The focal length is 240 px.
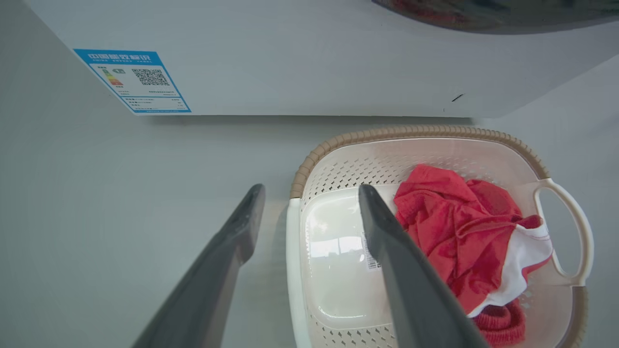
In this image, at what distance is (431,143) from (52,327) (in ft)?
1.381

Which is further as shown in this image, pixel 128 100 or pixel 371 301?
pixel 371 301

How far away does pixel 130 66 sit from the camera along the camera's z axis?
0.186m

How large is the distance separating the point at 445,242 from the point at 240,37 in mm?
261

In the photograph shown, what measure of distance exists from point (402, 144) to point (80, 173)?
0.354 metres

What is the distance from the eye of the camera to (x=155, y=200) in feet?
0.889

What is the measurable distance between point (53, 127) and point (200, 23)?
0.264 meters

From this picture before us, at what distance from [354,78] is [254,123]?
0.149m

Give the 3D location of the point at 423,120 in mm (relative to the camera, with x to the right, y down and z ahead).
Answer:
(176, -73, 361)

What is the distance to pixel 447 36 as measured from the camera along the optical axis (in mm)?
185

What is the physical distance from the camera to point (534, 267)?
20.4 cm

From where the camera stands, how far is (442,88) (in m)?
0.263

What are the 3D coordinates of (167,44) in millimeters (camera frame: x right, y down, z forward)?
(-103, -90, 169)

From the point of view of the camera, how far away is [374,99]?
271mm

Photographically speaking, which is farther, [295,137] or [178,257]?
[295,137]

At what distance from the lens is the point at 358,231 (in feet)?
0.970

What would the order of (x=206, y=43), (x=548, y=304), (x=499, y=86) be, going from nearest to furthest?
(x=206, y=43) < (x=548, y=304) < (x=499, y=86)

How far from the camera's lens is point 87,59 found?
0.570 ft

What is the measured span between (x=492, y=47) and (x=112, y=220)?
1.377 ft

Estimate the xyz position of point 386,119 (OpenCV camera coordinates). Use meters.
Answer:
(0.116, -0.073, 0.353)

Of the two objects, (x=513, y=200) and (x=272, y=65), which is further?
(x=513, y=200)

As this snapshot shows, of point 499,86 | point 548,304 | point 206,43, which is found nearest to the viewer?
point 206,43

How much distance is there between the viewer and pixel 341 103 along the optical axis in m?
0.272
